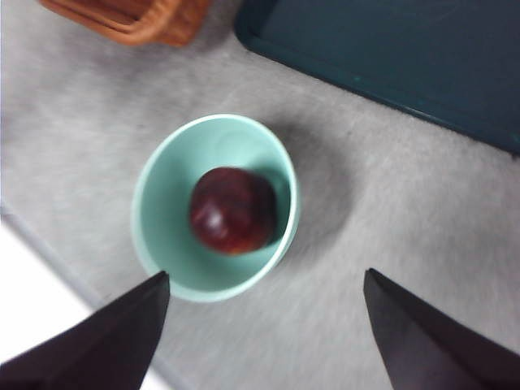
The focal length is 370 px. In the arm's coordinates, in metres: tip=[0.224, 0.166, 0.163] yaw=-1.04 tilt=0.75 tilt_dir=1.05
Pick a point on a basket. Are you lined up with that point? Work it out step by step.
Basket: pixel (159, 23)
Spot straight below the gripper: (354, 288)
Error right in the picture ≈ -0.123 m
Error up in the picture ≈ 0.196 m
Picture right, in the arm's axes = (cos(yaw), sin(yaw)) = (cos(-1.04), sin(-1.04)) = (0.506, -0.862)
Picture up, in the arm's axes = (-sin(yaw), cos(yaw)) = (0.862, 0.506)
Move = error right × picture right + error up × picture up = -0.123 × (0.506, -0.862) + 0.196 × (0.862, 0.506) = (0.107, 0.205) m
New position = tip + move = (0.224, 0.166) + (0.107, 0.205) = (0.331, 0.371) m
Distance to move = √(0.107² + 0.205²) = 0.231 m
Lined up (within 0.02 m)? 0.231 ≥ 0.02, so no
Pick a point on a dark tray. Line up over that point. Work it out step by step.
Dark tray: pixel (439, 61)
Spot straight below the gripper: (354, 288)
Error right in the picture ≈ 0.067 m
Error up in the picture ≈ 0.150 m
Picture right, in the arm's axes = (cos(yaw), sin(yaw)) = (cos(-1.04), sin(-1.04)) = (0.506, -0.862)
Picture up, in the arm's axes = (-sin(yaw), cos(yaw)) = (0.862, 0.506)
Move = error right × picture right + error up × picture up = 0.067 × (0.506, -0.862) + 0.150 × (0.862, 0.506) = (0.163, 0.018) m
New position = tip + move = (0.224, 0.166) + (0.163, 0.018) = (0.387, 0.184) m
Distance to move = √(0.163² + 0.018²) = 0.164 m
Lined up before the move (within 0.02 m)? 0.164 ≥ 0.02, so no
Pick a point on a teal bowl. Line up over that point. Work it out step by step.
Teal bowl: pixel (224, 140)
Spot straight below the gripper: (354, 288)
Error right in the picture ≈ -0.080 m
Error up in the picture ≈ 0.105 m
Picture right, in the arm's axes = (cos(yaw), sin(yaw)) = (cos(-1.04), sin(-1.04)) = (0.506, -0.862)
Picture up, in the arm's axes = (-sin(yaw), cos(yaw)) = (0.862, 0.506)
Move = error right × picture right + error up × picture up = -0.080 × (0.506, -0.862) + 0.105 × (0.862, 0.506) = (0.050, 0.122) m
New position = tip + move = (0.224, 0.166) + (0.050, 0.122) = (0.274, 0.288) m
Distance to move = √(0.050² + 0.122²) = 0.132 m
Lined up before the move (within 0.02 m)? 0.132 ≥ 0.02, so no
